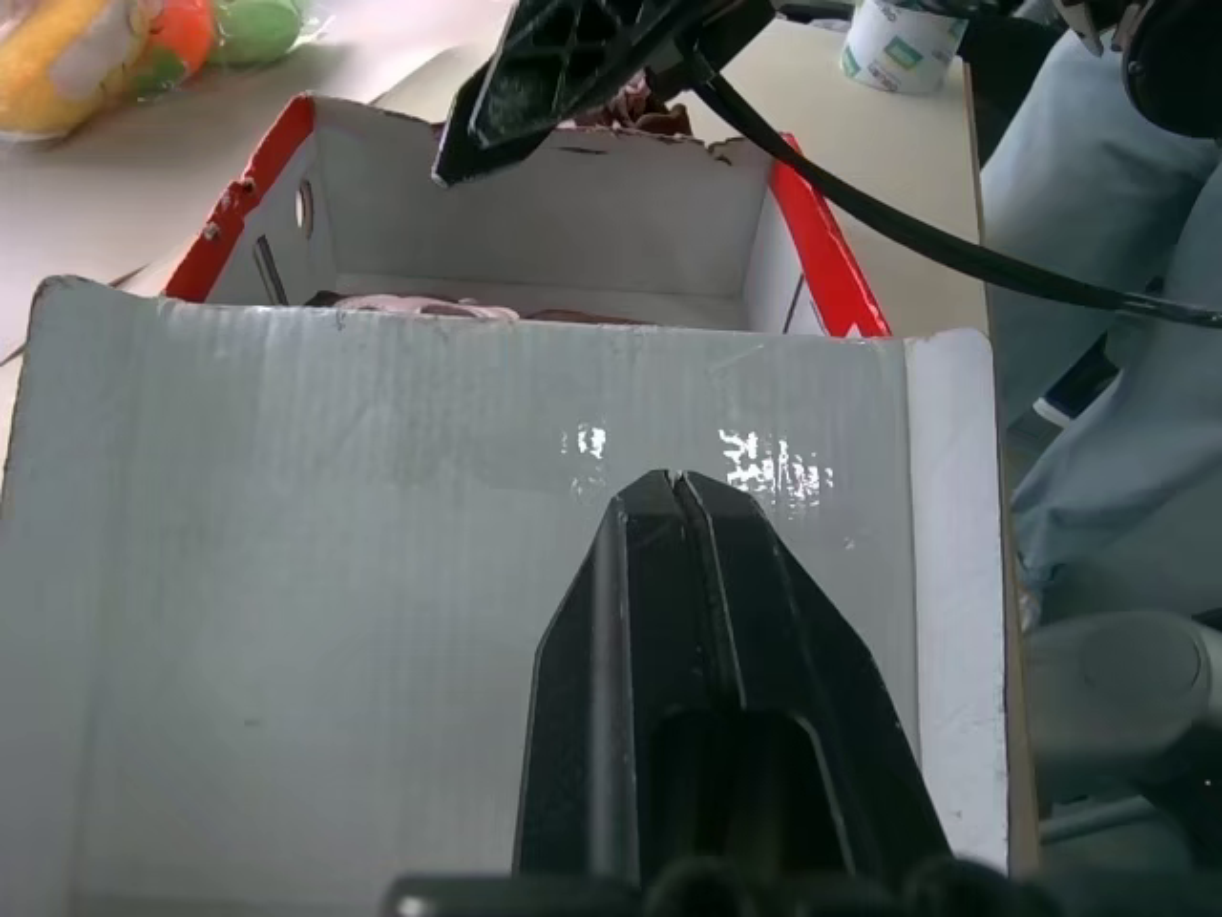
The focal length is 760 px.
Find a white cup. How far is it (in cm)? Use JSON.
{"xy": [902, 42], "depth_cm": 53.0}
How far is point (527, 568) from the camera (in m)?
0.122
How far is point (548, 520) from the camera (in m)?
0.124
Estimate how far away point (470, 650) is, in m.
0.120
